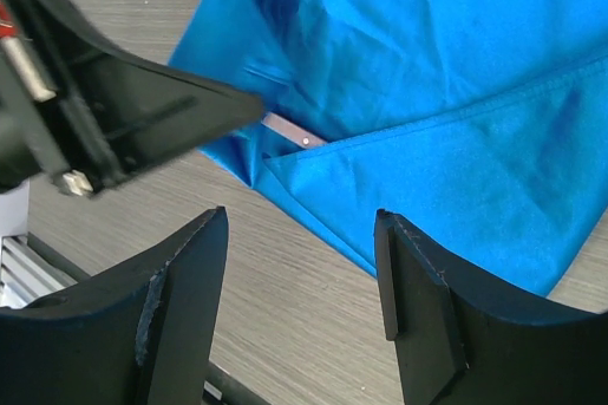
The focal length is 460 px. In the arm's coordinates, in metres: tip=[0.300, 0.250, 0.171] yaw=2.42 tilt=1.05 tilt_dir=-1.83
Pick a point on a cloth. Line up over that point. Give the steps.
Cloth: pixel (479, 43)
Where the gripper would land: (466, 204)
Offset right in the picture ≈ 0.009 m
Offset up in the picture ≈ 0.093 m
Picture right, in the arm's axes = (cos(yaw), sin(yaw)) = (cos(2.42), sin(2.42)) = (-0.751, 0.661)
Picture up, in the arm's axes = (-sin(yaw), cos(yaw)) = (-0.661, -0.751)
Move = offset right * picture right + offset up * picture up = 0.009 * (-0.751, 0.661) + 0.093 * (-0.661, -0.751) = (-0.068, -0.064) m
Goal = tip + move = (0.300, 0.250) + (-0.068, -0.064) = (0.232, 0.186) m
Distance to move = sqrt((-0.068)^2 + (-0.064)^2) = 0.093 m
Lined up to begin with (within 0.02 m)? 0.093 >= 0.02, so no
